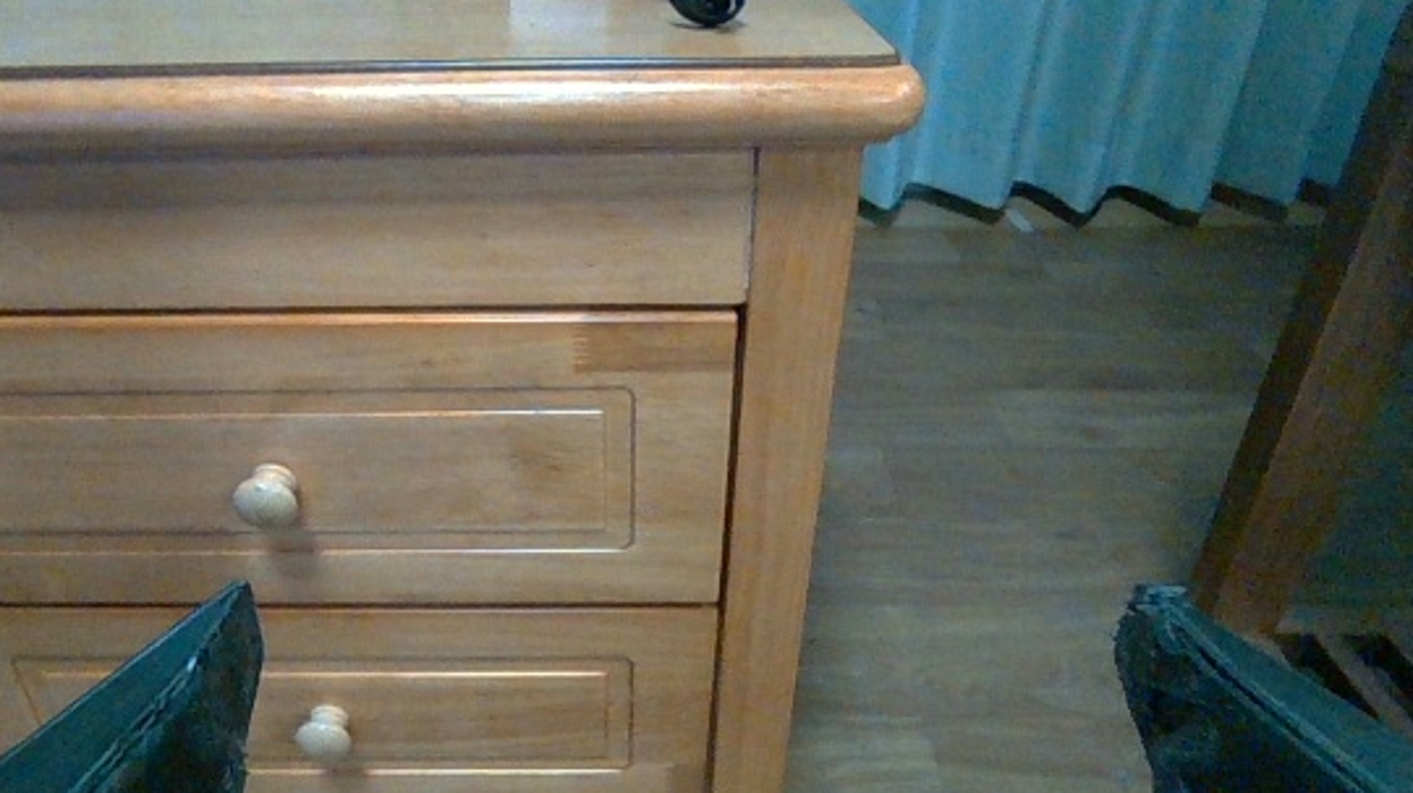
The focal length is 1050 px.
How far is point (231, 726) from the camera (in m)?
0.091
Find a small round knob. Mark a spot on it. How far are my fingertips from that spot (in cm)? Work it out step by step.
Where the fingertips would meet: pixel (666, 610), depth ~ 10.0 cm
Small round knob: pixel (265, 501), depth ~ 41.0 cm
Forward = object depth - fingertip depth = 41.0 - 10.0 = 31.0 cm
Right of the fingertips ~ -13.3 cm
Down from the fingertips ~ 2.7 cm
Straight-line distance = sqrt(forward**2 + right**2 + down**2) = sqrt(31.0**2 + (-13.3)**2 + 2.7**2) = 33.8 cm
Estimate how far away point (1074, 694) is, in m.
0.737
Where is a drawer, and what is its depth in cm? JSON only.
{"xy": [22, 456], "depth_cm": 42.3}
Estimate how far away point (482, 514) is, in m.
0.436
